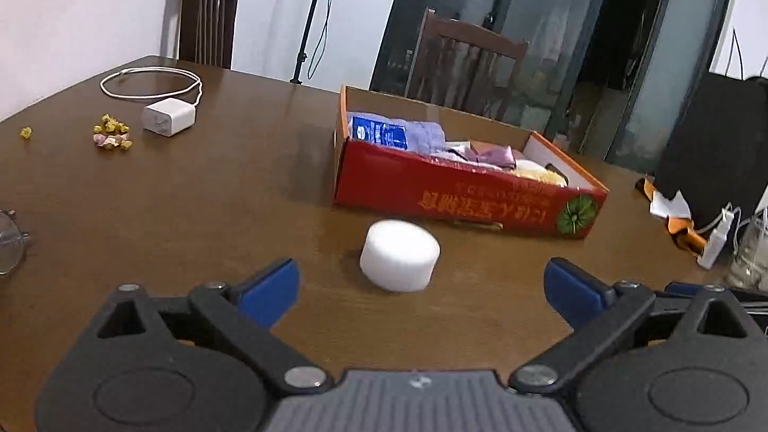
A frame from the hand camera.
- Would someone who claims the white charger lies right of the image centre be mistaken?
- yes
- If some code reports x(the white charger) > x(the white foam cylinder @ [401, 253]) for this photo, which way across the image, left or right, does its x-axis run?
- left
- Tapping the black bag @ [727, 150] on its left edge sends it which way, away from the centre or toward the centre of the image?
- away from the centre
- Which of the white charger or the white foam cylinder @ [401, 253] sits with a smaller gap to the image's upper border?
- the white charger
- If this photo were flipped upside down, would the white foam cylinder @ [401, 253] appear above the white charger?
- yes
